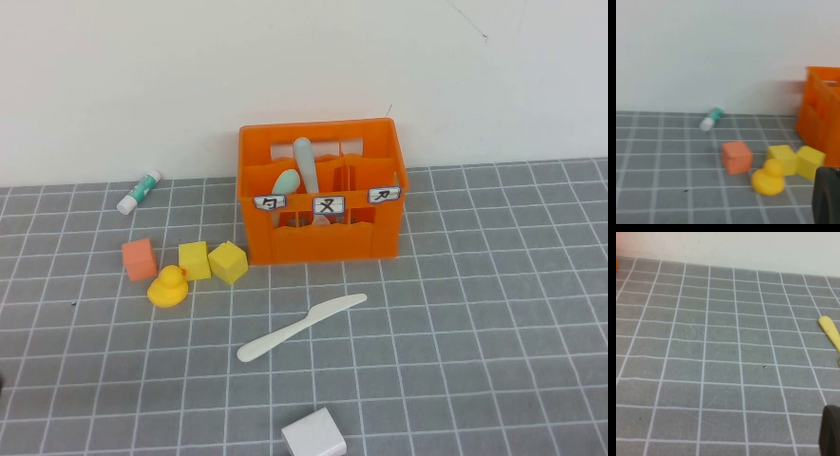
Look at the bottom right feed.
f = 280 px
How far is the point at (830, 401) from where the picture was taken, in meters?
0.353 m or so.
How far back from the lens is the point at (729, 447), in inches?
I'd estimate 11.4 in.
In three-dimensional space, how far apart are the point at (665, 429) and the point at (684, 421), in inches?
Just about 0.8 in.
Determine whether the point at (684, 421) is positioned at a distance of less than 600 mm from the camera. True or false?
True.
